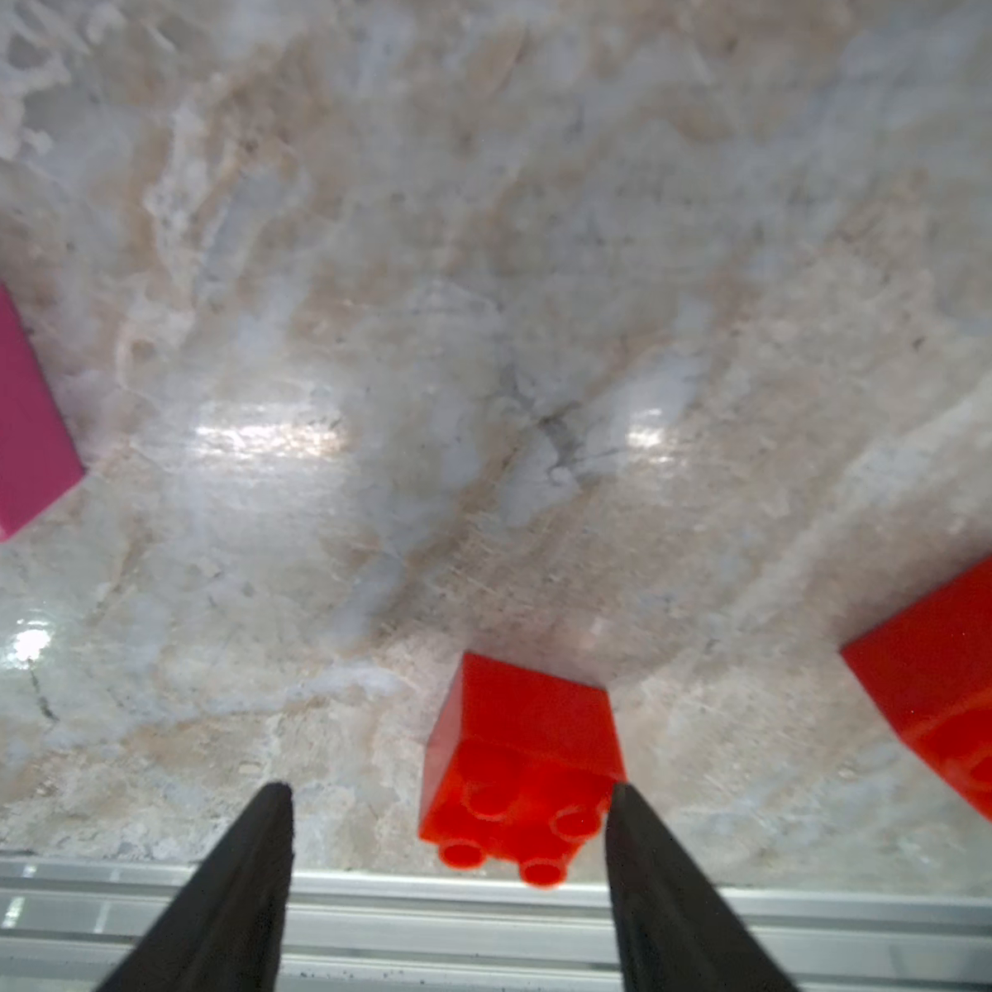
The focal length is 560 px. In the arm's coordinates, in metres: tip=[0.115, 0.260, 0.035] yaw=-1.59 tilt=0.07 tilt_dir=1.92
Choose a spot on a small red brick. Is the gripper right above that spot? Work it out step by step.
Small red brick: at (519, 766)
Spot straight below the gripper: (463, 793)
Error right in the picture ≈ 0.010 m
Error up in the picture ≈ 0.004 m
Picture right, in the arm's axes = (cos(yaw), sin(yaw)) = (cos(-1.59), sin(-1.59)) = (-0.019, -1.000)
Picture up, in the arm's axes = (-sin(yaw), cos(yaw)) = (1.000, -0.019)
Move = error right * picture right + error up * picture up = 0.010 * (-0.019, -1.000) + 0.004 * (1.000, -0.019) = (0.004, -0.010) m
New position = tip + move = (0.115, 0.260) + (0.004, -0.010) = (0.119, 0.250) m
Distance to move = sqrt(0.004^2 + (-0.010)^2) = 0.011 m
Lined up (within 0.02 m)? 0.011 < 0.02, so yes
